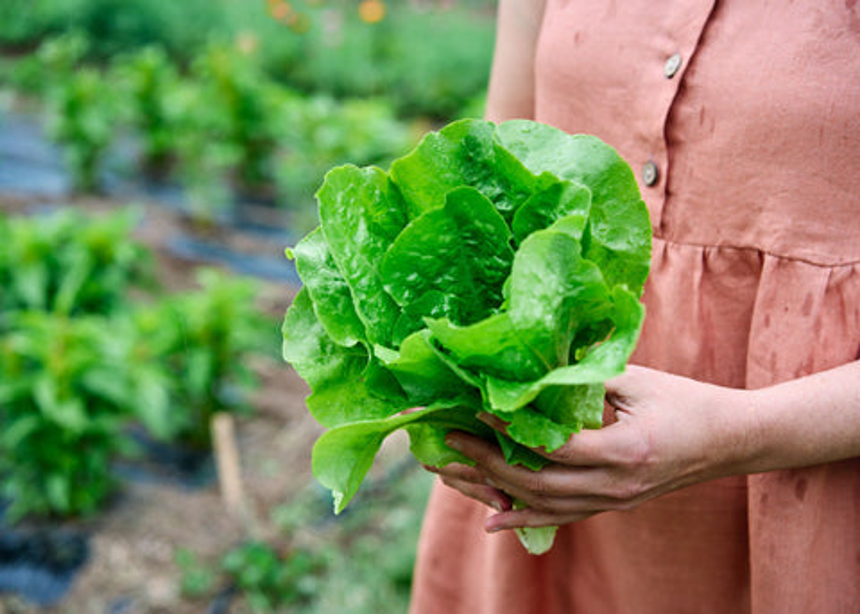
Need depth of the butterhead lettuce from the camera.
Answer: 66.9 centimeters
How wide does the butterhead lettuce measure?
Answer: 20.3 centimeters
